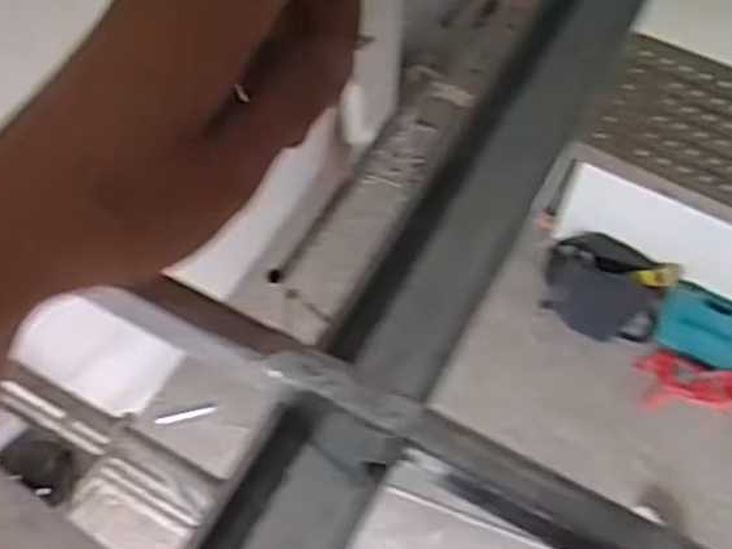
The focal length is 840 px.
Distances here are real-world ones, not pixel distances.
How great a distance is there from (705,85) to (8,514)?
1.757m

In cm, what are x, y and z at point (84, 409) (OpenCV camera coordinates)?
(-54.2, 26.0, 159.0)

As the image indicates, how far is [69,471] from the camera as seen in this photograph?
4.970ft

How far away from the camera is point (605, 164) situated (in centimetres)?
200.3

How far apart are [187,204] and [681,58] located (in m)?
2.030

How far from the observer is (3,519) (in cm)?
146.5

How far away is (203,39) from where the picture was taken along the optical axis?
0.735ft

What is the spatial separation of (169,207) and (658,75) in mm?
1896

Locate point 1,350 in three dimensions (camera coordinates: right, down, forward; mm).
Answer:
(-112, 24, 253)

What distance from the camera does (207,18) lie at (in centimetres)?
22.5

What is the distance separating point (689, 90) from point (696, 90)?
0.017 metres

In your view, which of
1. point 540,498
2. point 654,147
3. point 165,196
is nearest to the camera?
point 165,196

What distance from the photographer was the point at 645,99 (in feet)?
6.336

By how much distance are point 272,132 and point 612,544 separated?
15.7cm

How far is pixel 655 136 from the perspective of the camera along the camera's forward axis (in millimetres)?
1917

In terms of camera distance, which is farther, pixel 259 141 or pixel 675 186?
pixel 675 186

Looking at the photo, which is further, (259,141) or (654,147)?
(654,147)

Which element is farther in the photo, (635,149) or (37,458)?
(635,149)

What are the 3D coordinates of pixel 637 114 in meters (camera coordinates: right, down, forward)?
(0.621, -0.367, 1.936)

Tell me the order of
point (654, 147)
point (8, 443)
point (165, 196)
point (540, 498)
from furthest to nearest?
point (654, 147) → point (8, 443) → point (540, 498) → point (165, 196)

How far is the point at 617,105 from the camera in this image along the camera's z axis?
6.407ft

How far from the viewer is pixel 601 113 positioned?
1.984 meters

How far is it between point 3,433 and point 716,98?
1.689m
